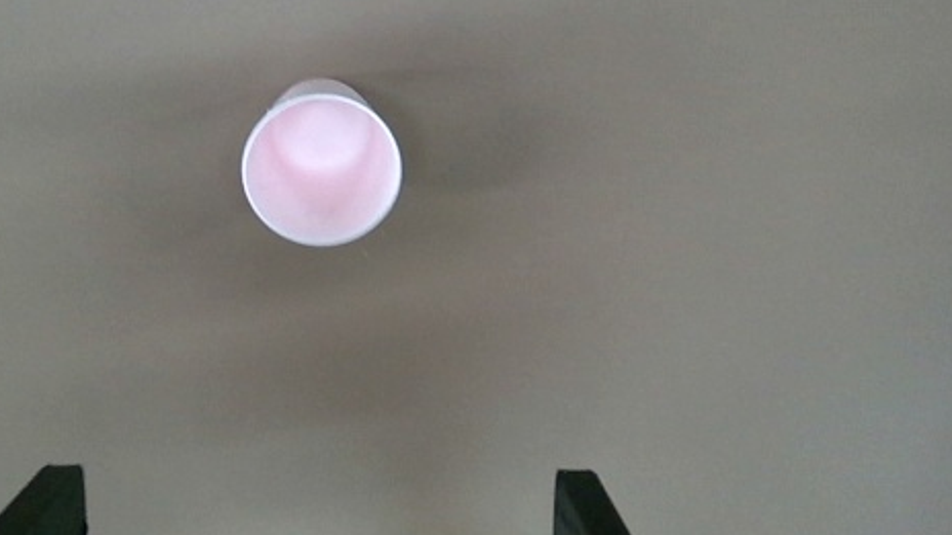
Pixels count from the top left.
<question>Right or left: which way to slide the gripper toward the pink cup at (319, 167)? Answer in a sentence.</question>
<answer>The side of the gripper that the pink cup at (319, 167) is on is the left.</answer>
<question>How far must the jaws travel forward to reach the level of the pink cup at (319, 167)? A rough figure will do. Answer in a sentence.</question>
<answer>Counting only the direction the gripper points, the pink cup at (319, 167) is ahead of the jaw tips by 12 inches.</answer>
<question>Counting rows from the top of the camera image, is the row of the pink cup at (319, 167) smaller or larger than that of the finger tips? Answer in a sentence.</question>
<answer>The row number is smaller for the pink cup at (319, 167).</answer>
